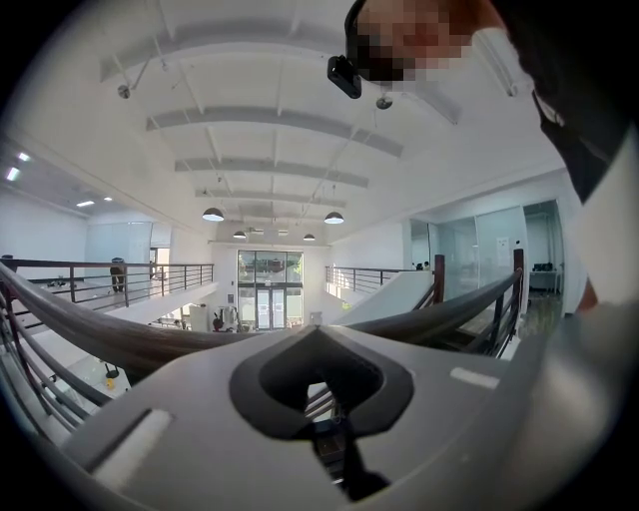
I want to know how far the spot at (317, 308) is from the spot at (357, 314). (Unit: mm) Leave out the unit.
4791
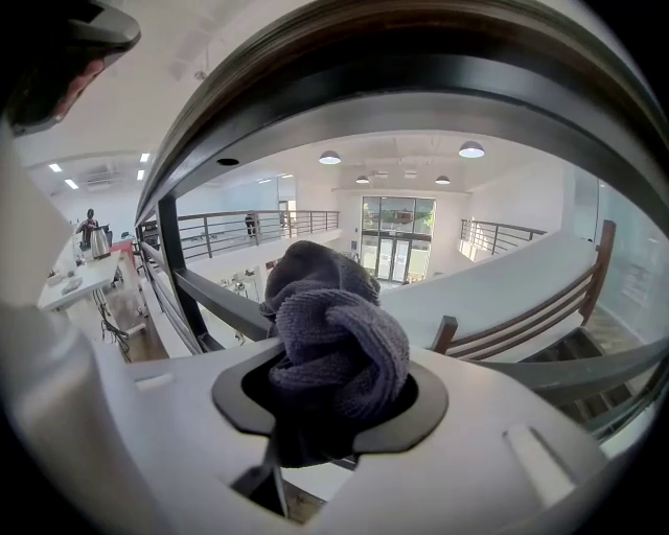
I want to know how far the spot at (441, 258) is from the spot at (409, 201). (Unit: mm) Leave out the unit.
2370
